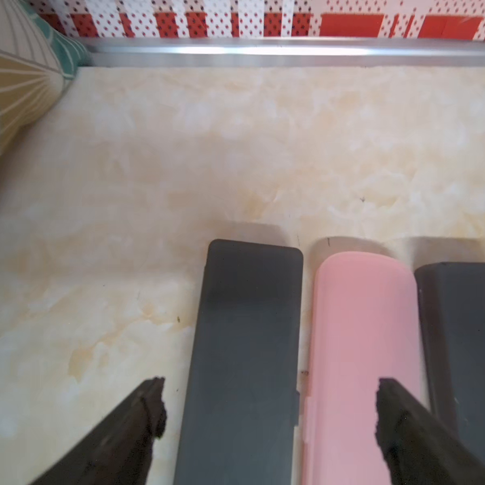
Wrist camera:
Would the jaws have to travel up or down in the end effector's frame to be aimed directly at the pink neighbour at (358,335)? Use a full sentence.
To aim directly at the pink neighbour at (358,335), the end effector must shift, in its own frame, down.
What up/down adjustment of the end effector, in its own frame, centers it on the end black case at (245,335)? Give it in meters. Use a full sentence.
The TCP, moving up or down in the gripper's own frame to center on the end black case at (245,335), needs to go 0.045 metres down.
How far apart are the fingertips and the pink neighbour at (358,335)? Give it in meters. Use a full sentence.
The Euclidean distance from the gripper fingertips to the pink neighbour is 0.114 metres.
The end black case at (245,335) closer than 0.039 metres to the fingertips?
No.
